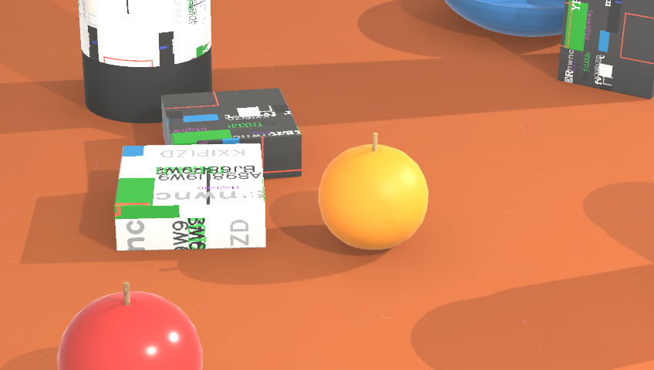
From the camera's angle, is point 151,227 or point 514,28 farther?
point 514,28

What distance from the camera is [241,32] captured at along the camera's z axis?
1.046 m

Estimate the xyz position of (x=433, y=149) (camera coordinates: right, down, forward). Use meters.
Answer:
(0.069, -0.023, 0.847)

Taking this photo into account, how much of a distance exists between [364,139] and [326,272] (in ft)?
0.585

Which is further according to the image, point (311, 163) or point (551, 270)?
point (311, 163)

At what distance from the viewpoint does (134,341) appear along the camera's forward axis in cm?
54.1

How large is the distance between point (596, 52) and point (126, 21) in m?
0.334

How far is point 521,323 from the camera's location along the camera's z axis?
2.152ft

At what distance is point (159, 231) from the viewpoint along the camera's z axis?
2.338 ft

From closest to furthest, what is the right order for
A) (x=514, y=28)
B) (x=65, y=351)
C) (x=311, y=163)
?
(x=65, y=351), (x=311, y=163), (x=514, y=28)

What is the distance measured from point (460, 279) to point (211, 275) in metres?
0.131

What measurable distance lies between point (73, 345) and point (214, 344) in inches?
3.97

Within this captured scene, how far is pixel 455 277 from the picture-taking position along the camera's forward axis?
69.7 centimetres

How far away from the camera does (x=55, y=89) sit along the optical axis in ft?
3.053

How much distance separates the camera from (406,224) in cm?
70.0

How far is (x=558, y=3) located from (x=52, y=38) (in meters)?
0.418

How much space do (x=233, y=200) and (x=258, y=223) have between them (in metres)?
0.019

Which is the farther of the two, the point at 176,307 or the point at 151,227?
the point at 151,227

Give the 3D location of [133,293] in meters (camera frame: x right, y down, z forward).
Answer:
(-0.084, 0.047, 0.567)

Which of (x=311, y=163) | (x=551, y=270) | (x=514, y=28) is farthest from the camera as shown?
(x=514, y=28)

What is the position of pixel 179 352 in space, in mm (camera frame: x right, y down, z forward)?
(-62, 70, 549)

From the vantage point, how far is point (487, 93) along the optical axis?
0.936 metres

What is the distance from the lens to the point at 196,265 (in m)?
0.704
